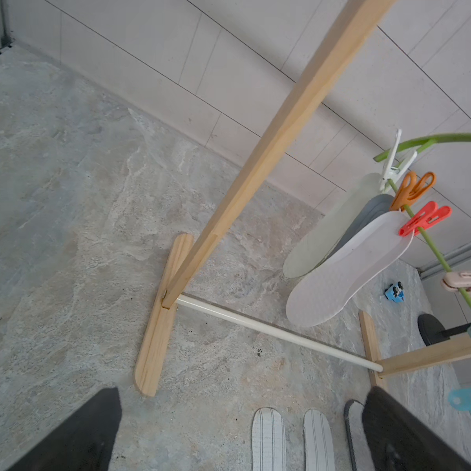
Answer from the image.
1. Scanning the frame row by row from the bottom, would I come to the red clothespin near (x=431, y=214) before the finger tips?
no
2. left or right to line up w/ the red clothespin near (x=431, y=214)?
right
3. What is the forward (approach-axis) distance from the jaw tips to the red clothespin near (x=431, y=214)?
7.3 inches
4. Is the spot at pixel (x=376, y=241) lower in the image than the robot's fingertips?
no
